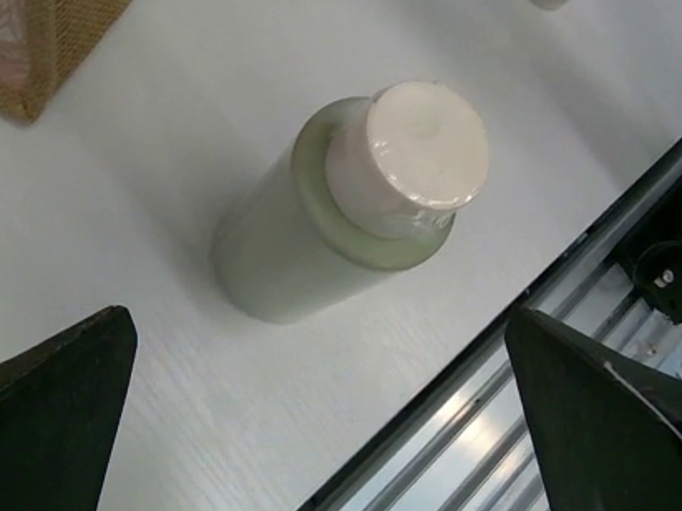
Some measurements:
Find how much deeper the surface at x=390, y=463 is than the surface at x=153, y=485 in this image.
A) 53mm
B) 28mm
A)
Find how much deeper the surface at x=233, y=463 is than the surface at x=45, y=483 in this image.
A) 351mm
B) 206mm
B)
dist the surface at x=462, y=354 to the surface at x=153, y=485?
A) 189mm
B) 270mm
A)
